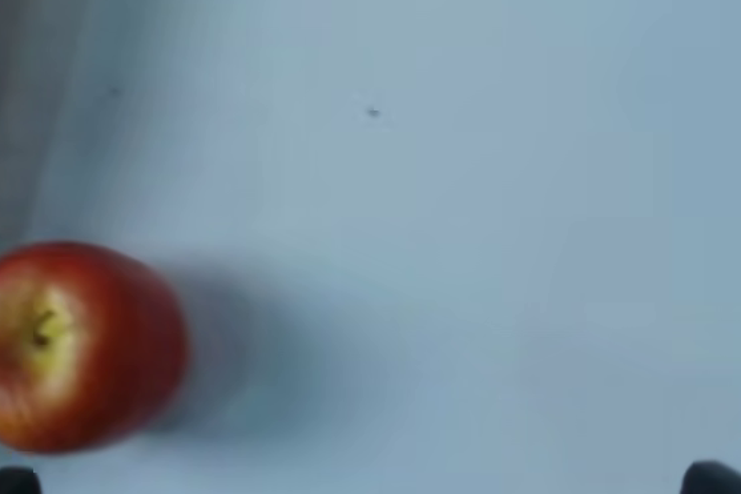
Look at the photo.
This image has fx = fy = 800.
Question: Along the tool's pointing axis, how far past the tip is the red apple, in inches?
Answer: 5.7 in

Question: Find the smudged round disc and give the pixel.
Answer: not in frame

